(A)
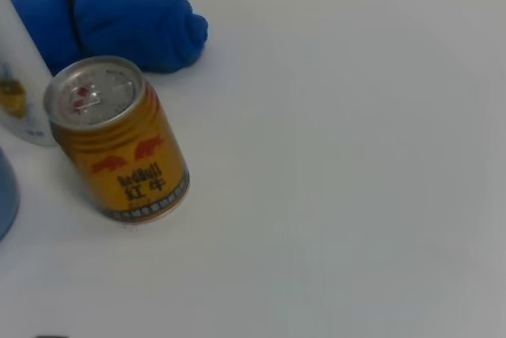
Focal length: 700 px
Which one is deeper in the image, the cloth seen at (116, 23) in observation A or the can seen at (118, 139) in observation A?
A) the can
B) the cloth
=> B)
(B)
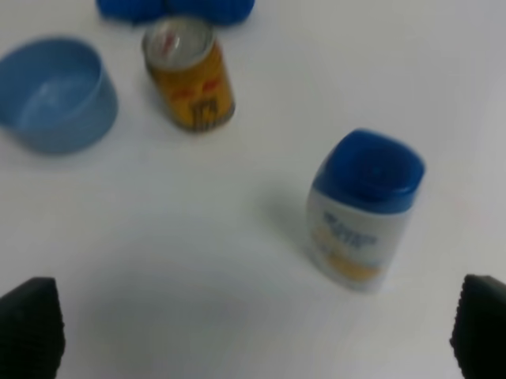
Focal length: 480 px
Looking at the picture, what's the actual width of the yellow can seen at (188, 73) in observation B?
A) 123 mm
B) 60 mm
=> B)
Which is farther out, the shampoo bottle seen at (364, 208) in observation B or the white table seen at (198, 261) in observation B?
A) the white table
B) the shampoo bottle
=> A)
